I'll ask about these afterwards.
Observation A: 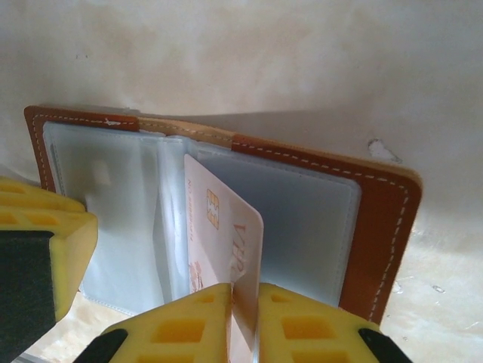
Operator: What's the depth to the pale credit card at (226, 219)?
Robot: 9.2 centimeters
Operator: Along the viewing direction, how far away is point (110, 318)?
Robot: 17.7 centimeters
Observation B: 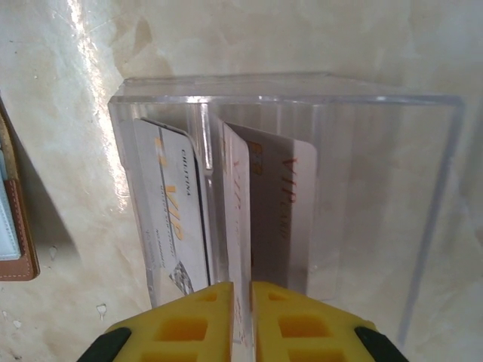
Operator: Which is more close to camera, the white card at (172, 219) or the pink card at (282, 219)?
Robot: The pink card
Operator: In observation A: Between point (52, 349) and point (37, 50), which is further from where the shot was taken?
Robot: Point (52, 349)
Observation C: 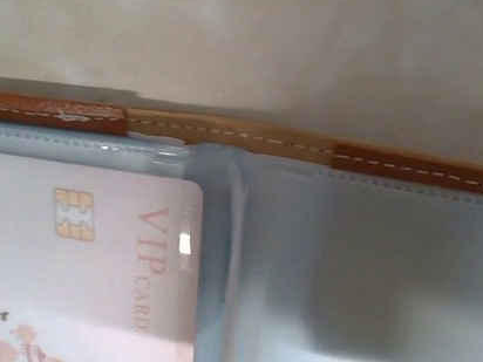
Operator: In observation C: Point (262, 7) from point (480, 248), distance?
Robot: 6.4 centimeters
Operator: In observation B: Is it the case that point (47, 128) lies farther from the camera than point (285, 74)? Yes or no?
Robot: Yes
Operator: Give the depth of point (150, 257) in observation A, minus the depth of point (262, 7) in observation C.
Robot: 4.7 centimeters
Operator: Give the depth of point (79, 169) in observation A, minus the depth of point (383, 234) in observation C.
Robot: 4.2 centimeters
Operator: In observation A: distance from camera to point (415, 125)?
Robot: 9.2 centimeters
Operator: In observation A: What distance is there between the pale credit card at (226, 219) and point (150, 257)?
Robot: 6.3 centimeters
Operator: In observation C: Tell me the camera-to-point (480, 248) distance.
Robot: 8.8 centimeters
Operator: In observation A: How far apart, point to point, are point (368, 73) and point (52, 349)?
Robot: 26.4 centimeters
